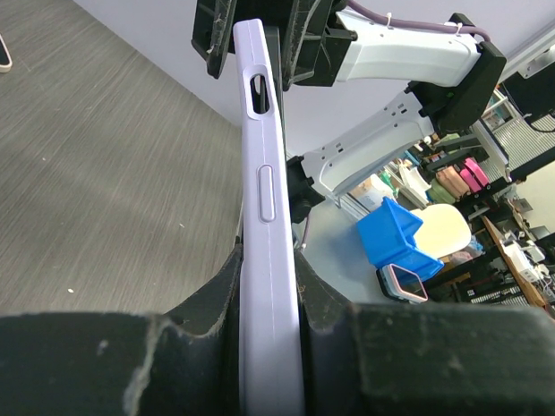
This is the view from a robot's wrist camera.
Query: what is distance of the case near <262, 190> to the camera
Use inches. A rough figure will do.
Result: 4 inches.
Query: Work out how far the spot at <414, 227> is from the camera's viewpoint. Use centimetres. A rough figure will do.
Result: 102 centimetres.
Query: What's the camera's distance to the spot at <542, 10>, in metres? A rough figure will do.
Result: 0.68 metres.
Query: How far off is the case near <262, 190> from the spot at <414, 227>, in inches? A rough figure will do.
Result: 40 inches.
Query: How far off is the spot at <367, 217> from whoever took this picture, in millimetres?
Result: 942 millimetres.
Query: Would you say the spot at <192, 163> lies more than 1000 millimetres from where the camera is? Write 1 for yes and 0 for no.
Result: 0
